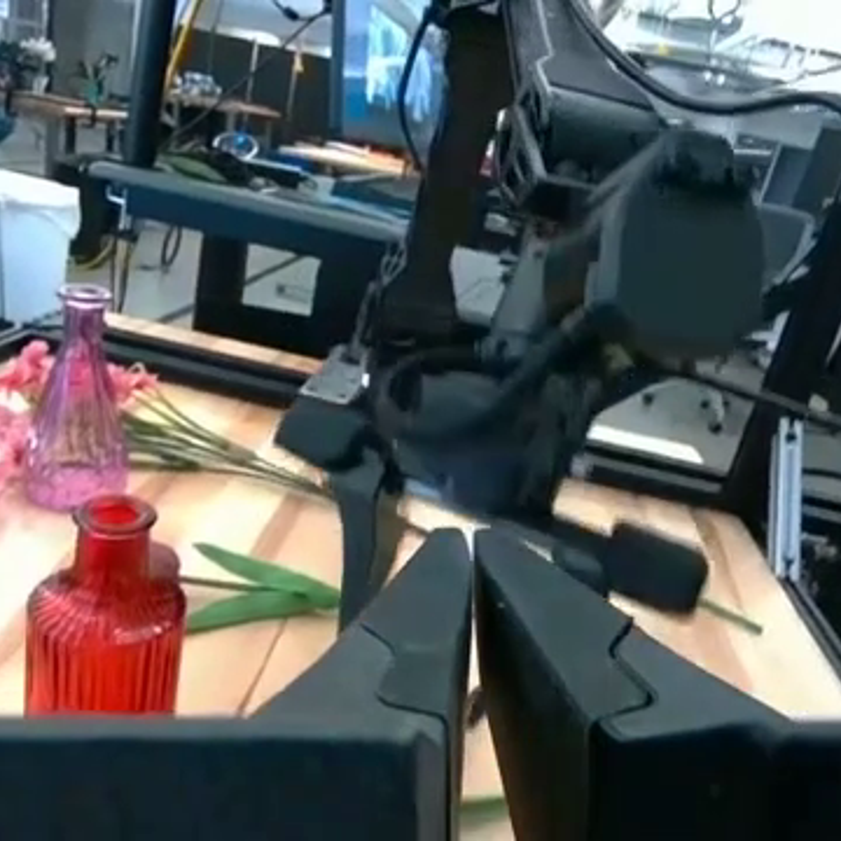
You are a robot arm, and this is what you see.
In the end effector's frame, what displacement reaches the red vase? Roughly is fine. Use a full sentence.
To bring the fingertips to the red vase, the gripper must move 11cm to the left, 9cm down and 13cm forward.
